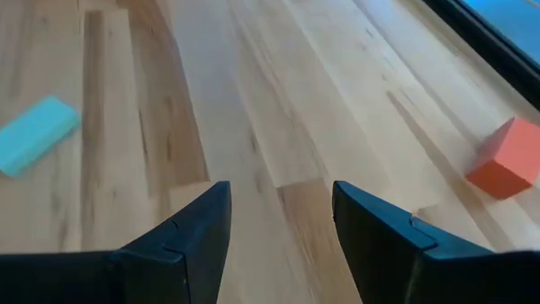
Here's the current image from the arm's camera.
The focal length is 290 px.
the red block at x=505, y=172 lateral position vs fingertips = 16.5 centimeters right.
lateral correction for the light blue block at x=31, y=134 = Left.
measured depth of the red block at x=505, y=172 = 20.6 centimeters.
end effector approach offset of the light blue block at x=31, y=134 = 10.0 centimeters.
